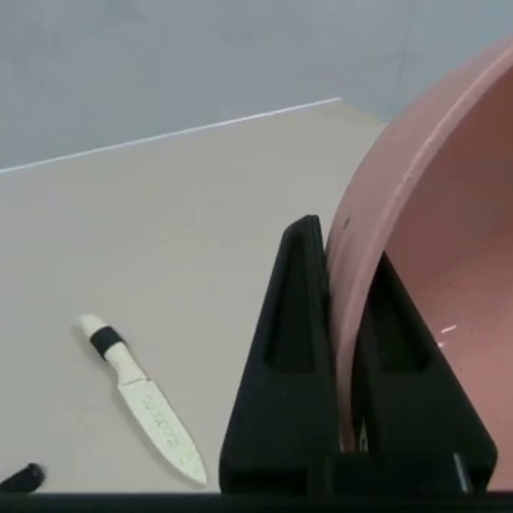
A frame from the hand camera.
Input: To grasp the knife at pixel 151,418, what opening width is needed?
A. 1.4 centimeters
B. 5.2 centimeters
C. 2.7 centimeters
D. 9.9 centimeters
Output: C
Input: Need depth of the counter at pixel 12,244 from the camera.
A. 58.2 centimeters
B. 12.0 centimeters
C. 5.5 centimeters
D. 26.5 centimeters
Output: A
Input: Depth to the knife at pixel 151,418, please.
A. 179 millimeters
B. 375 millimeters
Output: B
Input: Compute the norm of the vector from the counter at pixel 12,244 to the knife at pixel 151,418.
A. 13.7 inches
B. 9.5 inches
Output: A
